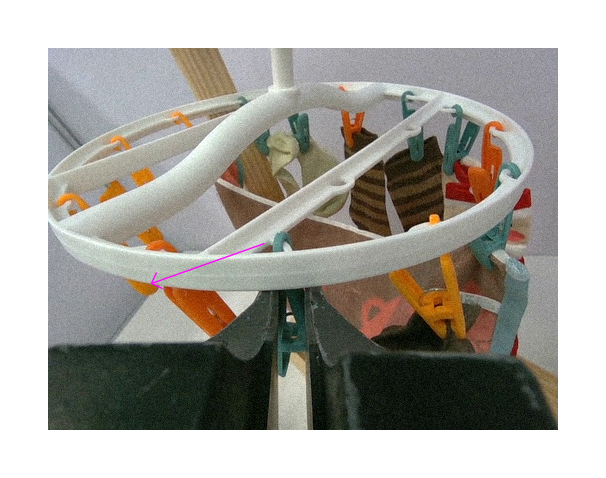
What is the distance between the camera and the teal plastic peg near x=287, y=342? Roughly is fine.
0.13 metres
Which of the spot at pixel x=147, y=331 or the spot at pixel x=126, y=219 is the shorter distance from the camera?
The spot at pixel x=126, y=219
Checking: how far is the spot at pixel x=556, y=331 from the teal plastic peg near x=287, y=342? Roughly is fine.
0.55 metres
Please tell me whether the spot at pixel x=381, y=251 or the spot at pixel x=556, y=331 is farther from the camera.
The spot at pixel x=556, y=331
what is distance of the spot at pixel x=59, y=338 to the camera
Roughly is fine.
0.82 metres
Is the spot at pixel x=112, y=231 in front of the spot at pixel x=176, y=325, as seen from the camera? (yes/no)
Yes
